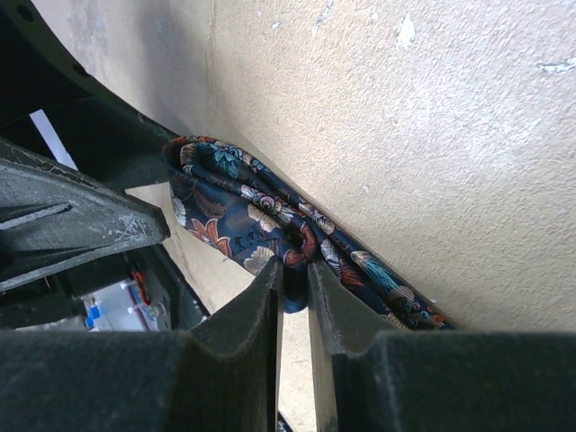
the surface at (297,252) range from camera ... 139 millimeters
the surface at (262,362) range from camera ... 73 millimeters
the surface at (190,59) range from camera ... 189 millimeters
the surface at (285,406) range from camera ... 235 millimeters
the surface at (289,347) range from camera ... 205 millimeters
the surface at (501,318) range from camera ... 99 millimeters
